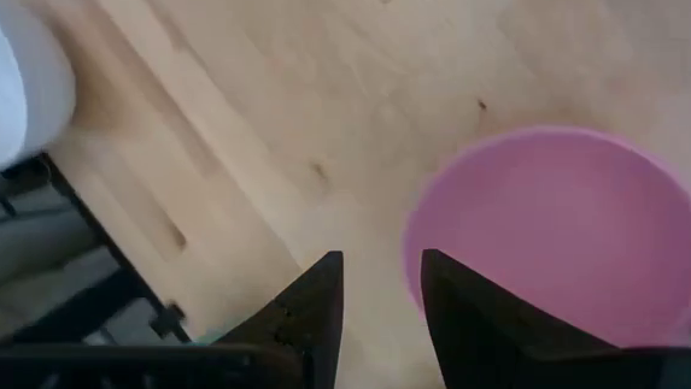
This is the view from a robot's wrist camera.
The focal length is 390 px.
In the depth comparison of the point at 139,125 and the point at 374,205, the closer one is the point at 374,205.
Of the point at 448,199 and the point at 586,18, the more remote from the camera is the point at 448,199.
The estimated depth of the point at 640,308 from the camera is 24.5cm.
